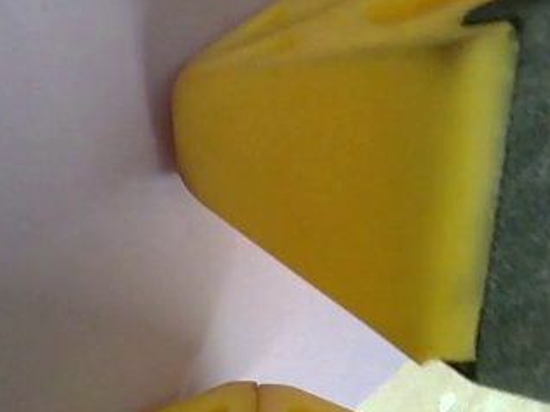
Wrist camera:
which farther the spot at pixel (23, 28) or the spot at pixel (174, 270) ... spot at pixel (174, 270)
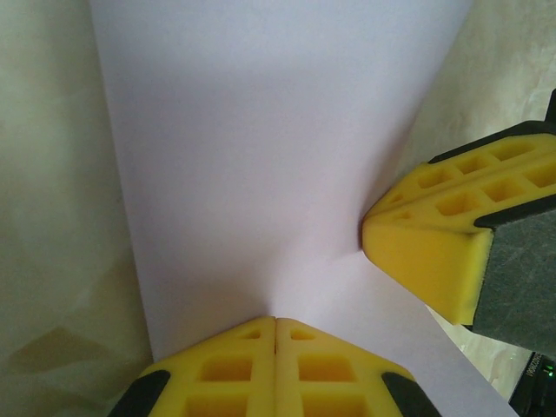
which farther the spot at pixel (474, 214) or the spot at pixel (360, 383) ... spot at pixel (474, 214)
